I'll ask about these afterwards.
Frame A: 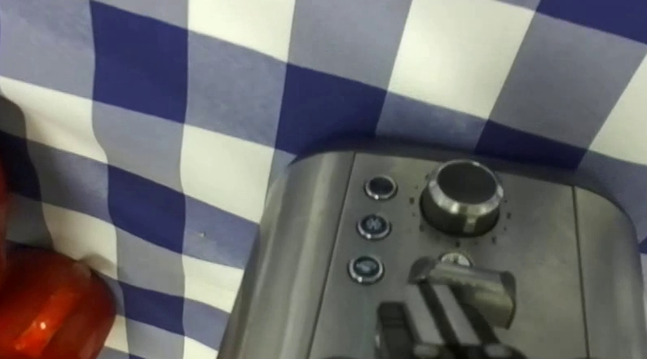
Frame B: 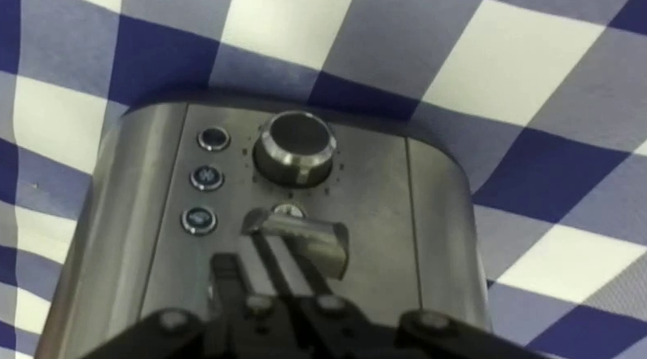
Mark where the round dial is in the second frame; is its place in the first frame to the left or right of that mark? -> right
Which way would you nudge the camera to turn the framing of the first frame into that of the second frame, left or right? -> right
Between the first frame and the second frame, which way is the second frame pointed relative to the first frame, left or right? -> right
